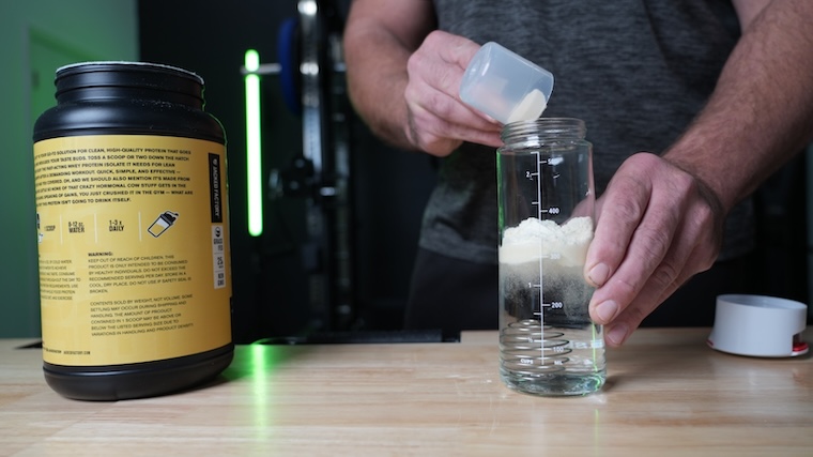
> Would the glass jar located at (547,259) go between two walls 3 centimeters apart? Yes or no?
No
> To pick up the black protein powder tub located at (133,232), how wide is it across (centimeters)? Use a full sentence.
The breadth of the black protein powder tub located at (133,232) is about 12.7 centimeters.
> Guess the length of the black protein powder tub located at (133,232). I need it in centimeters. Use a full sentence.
The length of the black protein powder tub located at (133,232) is about 22.8 centimeters.
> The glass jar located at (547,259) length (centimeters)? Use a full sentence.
The actual length of the glass jar located at (547,259) is close to 19.6 centimeters.
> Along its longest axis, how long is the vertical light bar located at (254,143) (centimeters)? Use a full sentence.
At full length, the vertical light bar located at (254,143) measures close to 53.5 centimeters.
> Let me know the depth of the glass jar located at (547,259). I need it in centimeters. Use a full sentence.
As far as I can tell, the glass jar located at (547,259) is 60.0 centimeters from the camera.
